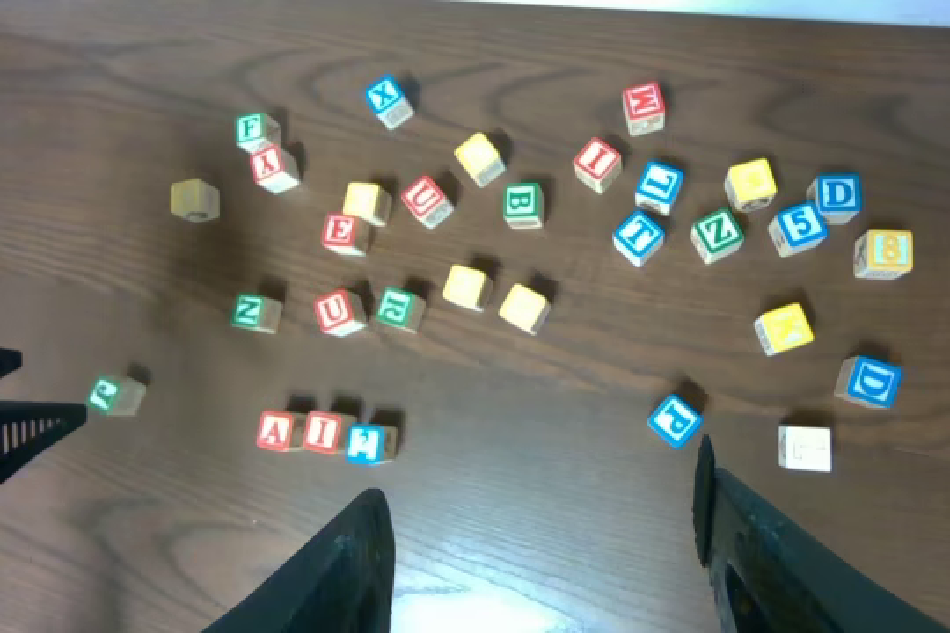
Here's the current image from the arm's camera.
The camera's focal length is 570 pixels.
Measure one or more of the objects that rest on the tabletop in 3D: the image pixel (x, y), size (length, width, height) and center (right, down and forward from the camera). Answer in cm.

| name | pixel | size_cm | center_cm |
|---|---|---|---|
| blue letter cube | [862, 380] | [3.6, 3.4, 3.1] | [28.9, 5.1, 39.9] |
| yellow cube | [878, 254] | [3.4, 3.3, 3.2] | [30.9, -4.5, 40.9] |
| yellow cube | [781, 329] | [3.4, 3.1, 3.2] | [23.4, 1.2, 42.1] |
| blue letter cube | [838, 197] | [3.8, 3.2, 3.2] | [27.9, -8.8, 42.5] |
| yellow cube | [752, 185] | [3.5, 3.4, 3.2] | [22.0, -10.2, 44.4] |
| green letter cube | [523, 204] | [3.0, 3.0, 3.2] | [4.5, -9.2, 49.3] |
| green letter cube | [398, 308] | [3.3, 3.2, 3.2] | [-6.2, -0.5, 50.9] |
| yellow cube | [479, 157] | [3.4, 3.2, 3.3] | [0.8, -13.7, 51.1] |
| yellow cube | [370, 203] | [3.7, 3.2, 3.2] | [-9.5, -9.9, 53.4] |
| green letter cube | [250, 312] | [3.1, 3.0, 3.1] | [-19.7, -0.1, 54.7] |
| blue letter cube | [387, 101] | [3.3, 3.2, 3.2] | [-7.8, -19.9, 54.7] |
| green letter cube | [255, 132] | [3.5, 3.4, 3.2] | [-20.8, -17.4, 57.9] |
| yellow cube | [197, 201] | [3.6, 3.0, 3.4] | [-27.2, -10.9, 58.6] |

